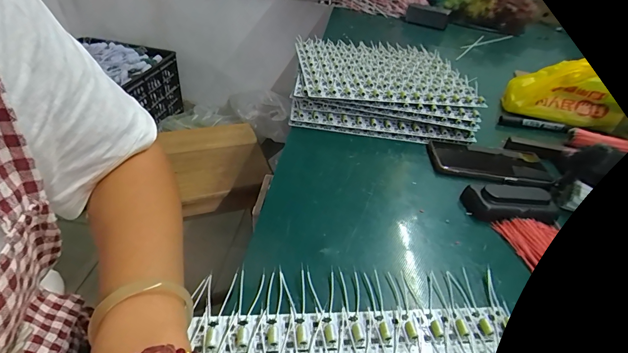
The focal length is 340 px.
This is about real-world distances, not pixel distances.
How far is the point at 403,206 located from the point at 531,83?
1.341 ft

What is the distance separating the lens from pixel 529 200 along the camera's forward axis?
39.6cm

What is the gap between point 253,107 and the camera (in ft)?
4.994

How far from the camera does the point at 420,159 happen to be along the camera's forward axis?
0.489 meters

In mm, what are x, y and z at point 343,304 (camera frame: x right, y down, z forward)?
(26, 111, 291)

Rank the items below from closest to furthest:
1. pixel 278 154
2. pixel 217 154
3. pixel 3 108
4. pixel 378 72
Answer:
1. pixel 3 108
2. pixel 378 72
3. pixel 217 154
4. pixel 278 154

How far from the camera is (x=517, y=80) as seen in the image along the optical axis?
63.8cm

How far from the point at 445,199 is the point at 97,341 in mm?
371

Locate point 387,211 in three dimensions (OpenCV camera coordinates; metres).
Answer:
(0.084, 0.040, 0.387)

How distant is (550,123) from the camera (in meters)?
0.585

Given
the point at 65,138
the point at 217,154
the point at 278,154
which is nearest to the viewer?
the point at 65,138

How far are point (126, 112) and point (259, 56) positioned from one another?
4.254ft

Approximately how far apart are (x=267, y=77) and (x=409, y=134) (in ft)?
3.667

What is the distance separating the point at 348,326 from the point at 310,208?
0.141 m

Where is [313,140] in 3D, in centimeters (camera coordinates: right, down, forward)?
(0.0, -5.4, 49.9)

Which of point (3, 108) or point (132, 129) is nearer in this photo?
point (3, 108)

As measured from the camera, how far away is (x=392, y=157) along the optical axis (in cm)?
47.8

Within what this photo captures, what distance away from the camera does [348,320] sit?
280 mm

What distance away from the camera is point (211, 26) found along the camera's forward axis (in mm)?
1467

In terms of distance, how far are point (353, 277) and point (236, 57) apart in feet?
4.668

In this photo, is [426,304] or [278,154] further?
[278,154]

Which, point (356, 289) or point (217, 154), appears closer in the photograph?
point (356, 289)

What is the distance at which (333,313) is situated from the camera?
0.283 metres
